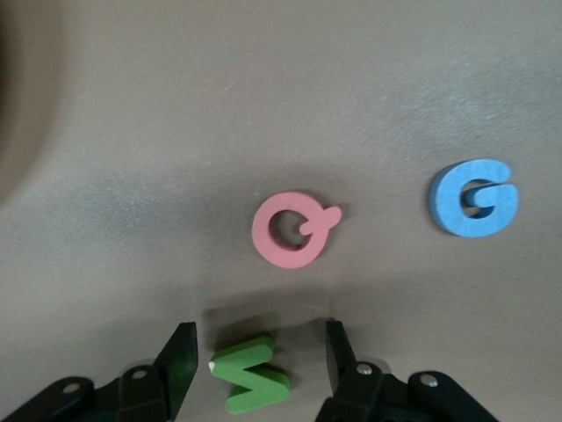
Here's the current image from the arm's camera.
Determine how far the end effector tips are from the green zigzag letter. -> 0.9 inches.
